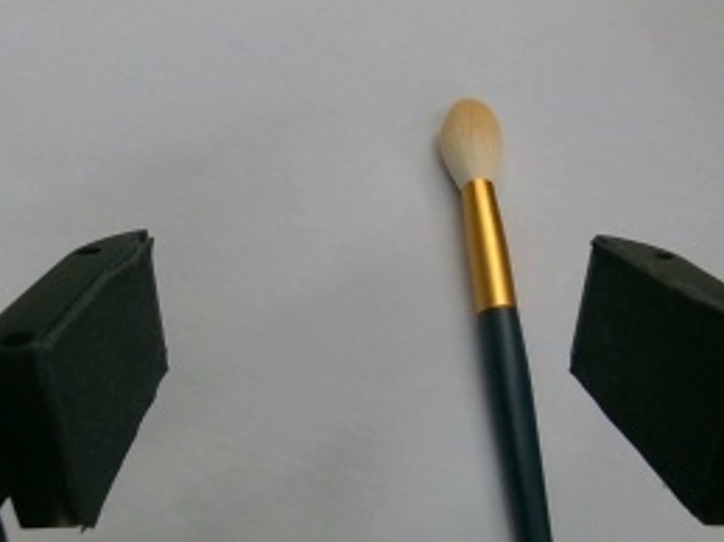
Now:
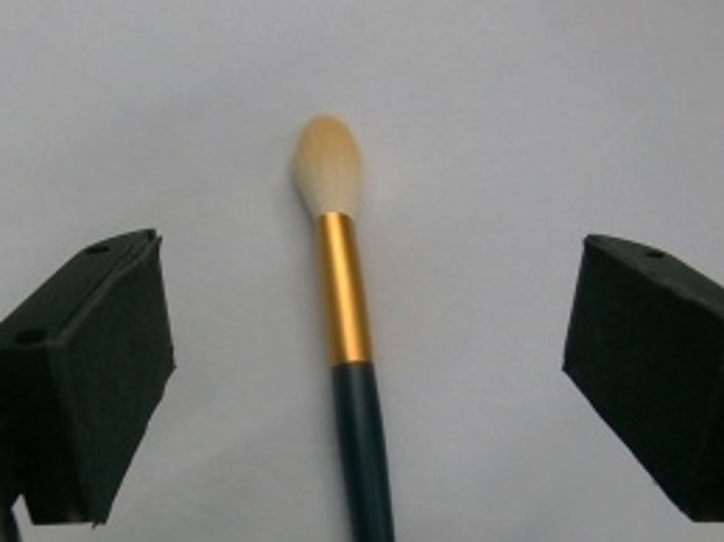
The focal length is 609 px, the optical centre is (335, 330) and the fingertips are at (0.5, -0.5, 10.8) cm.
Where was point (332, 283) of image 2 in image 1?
[480, 239]
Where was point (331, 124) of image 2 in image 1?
[475, 105]
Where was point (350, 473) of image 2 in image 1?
[499, 403]
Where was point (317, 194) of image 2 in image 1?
[465, 163]
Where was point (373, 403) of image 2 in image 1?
[519, 342]
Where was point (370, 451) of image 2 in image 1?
[518, 382]
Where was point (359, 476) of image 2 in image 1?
[508, 406]
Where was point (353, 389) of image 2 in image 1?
[502, 329]
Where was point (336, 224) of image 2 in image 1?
[483, 189]
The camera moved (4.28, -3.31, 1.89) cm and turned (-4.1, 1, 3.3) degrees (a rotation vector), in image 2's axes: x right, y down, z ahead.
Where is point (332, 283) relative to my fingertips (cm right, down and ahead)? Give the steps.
Same point in image 1: (480, 239)
Lens distortion: small
Without the rotation = (480, 239) rotated by (4.1, -1, -3.3) degrees = (464, 186)
Disparity in x = 464 − 332 = 132 px
Pixels from centre = 464 − 335 = 129 px
Depth = (focal length × move right − pixels from centre × move ahead) ÷ disparity = (609 × 4.28 − 129 × 1.89) ÷ 132 = (2606.52 − 243.81) ÷ 132 = 2362.71 ÷ 132 = 17.9 cm
Right of the camera = (x − centre x) × depth ÷ focal length = (332 − 335) × 17.9 ÷ 609 = -0.1 cm
Down from the camera = (y − centre y) × depth ÷ focal length = (283 − 330) × 17.9 ÷ 609 = -1.4 cm
From the fingertips = (right, down, depth) − fingertips = (-0.1, -1.4, 17.9) − (0.5, -0.5, 10.8) = (-0.6, -0.9, 7.1) cm
Is that point where the fingertips would close? no
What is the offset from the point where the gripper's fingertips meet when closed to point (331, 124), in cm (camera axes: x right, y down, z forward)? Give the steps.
Same point in image 1: (475, 105)
Lens distortion: small
Without the rotation = (475, 105) rotated by (4.1, -1, -3.3) degrees = (453, 47)
Disparity in x = 453 − 331 = 122 px
Pixels from centre = 453 − 335 = 118 px
Depth = (focal length × move right − pixels from centre × move ahead) ÷ disparity = (609 × 4.28 − 118 × 1.89) ÷ 122 = (2606.52 − 223.02) ÷ 122 = 2383.5 ÷ 122 = 19.5 cm
Right of the camera = (x − centre x) × depth ÷ focal length = (331 − 335) × 19.5 ÷ 609 = -0.1 cm
Down from the camera = (y − centre y) × depth ÷ focal length = (124 − 330) × 19.5 ÷ 609 = -6.6 cm
From the fingertips = (right, down, depth) − fingertips = (-0.1, -6.6, 19.5) − (0.5, -0.5, 10.8) = (-0.6, -6.1, 8.7) cm
Is that point where the fingertips would close? no
